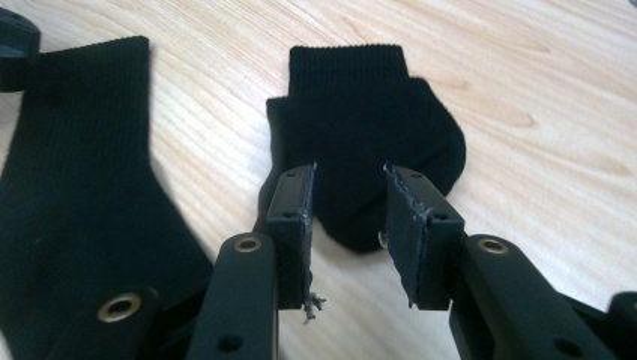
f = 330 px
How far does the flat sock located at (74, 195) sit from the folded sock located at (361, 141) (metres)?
approximately 0.15 metres
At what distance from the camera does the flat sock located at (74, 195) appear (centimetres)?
approximately 16 centimetres
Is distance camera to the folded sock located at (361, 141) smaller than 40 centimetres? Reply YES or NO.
YES
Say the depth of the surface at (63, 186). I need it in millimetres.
approximately 165 millimetres
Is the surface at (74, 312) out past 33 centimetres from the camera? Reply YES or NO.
NO
